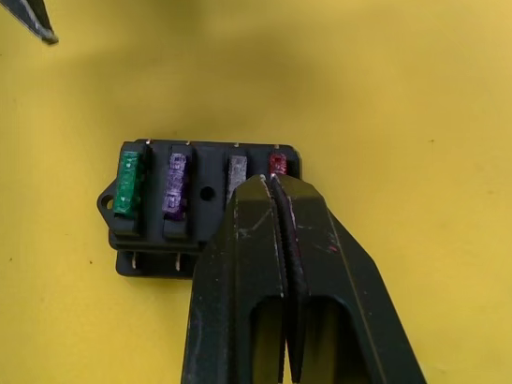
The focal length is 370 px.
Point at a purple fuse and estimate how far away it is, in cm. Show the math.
Position in the image: (173, 206)
Edge pixels: (174, 220), (175, 154)
Span in the image = sqrt((175 - 174)**2 + (220 - 154)**2) = 66 px
True span ~ 2.2 cm
Distance = focal length * true span / span in the image = 370 * 2.2 / 66 = 12.3 cm
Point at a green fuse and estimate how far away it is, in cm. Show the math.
Position in the image: (127, 197)
Edge pixels: (124, 214), (134, 151)
Span in the image = sqrt((134 - 124)**2 + (214 - 151)**2) = 64 px
True span ~ 2.1 cm
Distance = focal length * true span / span in the image = 370 * 2.1 / 64 = 12.1 cm
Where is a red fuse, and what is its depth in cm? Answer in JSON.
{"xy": [277, 161], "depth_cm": 12.4}
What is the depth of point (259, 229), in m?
0.07
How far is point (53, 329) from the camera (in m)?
0.12
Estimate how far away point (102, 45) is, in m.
0.16
